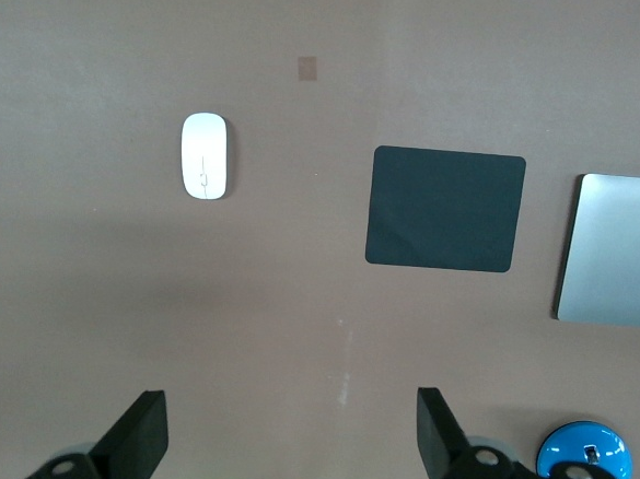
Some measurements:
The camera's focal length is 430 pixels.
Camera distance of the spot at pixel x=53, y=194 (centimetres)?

57.6 cm

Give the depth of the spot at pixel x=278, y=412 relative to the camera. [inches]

25.1 in

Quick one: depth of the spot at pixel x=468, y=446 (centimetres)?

11.3 cm

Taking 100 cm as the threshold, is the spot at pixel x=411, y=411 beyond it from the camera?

no

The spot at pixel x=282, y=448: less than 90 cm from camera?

yes

